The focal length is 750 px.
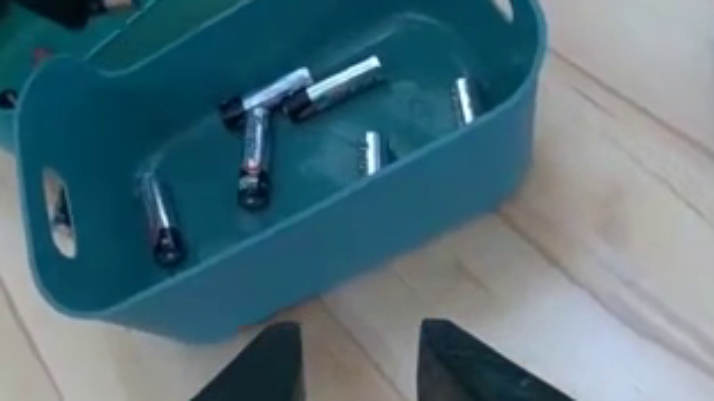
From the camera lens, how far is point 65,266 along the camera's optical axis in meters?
0.285

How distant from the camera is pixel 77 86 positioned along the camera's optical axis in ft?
1.097

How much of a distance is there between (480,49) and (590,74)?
4.7 centimetres

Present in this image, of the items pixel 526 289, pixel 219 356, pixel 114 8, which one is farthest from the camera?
pixel 114 8

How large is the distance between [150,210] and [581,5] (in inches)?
8.56

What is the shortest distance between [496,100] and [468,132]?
9.0 cm

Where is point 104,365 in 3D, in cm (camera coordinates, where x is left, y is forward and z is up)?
(11.8, 33.6, -7.7)

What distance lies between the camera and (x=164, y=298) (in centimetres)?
25.1

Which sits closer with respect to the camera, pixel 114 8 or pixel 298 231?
pixel 298 231

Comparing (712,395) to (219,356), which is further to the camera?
(219,356)

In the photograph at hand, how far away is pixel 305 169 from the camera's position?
34.8 centimetres

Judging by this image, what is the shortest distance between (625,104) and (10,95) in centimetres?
32.9

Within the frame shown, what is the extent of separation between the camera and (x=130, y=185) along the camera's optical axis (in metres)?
0.365

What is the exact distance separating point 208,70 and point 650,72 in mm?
195

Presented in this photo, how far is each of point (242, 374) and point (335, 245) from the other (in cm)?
18.7

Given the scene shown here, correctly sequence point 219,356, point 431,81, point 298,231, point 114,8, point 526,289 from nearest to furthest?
point 298,231, point 526,289, point 219,356, point 431,81, point 114,8

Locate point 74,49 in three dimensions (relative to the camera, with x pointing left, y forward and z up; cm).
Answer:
(17.3, 44.6, 9.2)

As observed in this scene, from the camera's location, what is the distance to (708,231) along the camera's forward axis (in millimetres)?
283

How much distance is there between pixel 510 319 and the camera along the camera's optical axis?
0.289m

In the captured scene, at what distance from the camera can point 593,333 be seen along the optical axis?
0.278 m

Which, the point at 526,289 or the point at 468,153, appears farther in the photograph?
the point at 526,289

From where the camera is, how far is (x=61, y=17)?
15.65 inches

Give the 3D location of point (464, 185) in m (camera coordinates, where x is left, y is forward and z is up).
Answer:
(-0.037, 0.275, 0.005)
